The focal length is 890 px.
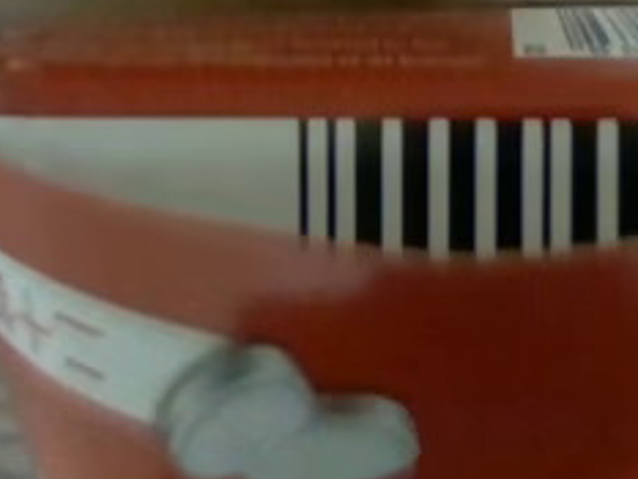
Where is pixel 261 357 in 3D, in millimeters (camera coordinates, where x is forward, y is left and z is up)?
(50, 3, -6)

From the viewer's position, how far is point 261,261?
49 mm

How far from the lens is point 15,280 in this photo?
0.06 metres

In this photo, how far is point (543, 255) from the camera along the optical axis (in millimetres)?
45

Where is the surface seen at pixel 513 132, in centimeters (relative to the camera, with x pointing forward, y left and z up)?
(4.5, -1.0, 0.6)

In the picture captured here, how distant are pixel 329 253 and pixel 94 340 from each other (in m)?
0.02

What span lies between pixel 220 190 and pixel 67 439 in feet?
0.07

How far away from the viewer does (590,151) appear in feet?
0.15

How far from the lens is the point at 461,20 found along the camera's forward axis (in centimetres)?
7.1

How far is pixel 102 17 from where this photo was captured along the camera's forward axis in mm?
85

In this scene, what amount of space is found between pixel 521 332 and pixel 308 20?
4.2 centimetres

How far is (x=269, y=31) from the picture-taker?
0.07 meters

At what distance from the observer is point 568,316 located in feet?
0.15

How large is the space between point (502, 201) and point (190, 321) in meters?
0.02

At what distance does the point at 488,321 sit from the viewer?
4.6 centimetres

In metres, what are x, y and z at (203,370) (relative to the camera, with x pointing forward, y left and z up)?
(0.052, 0.006, -0.007)
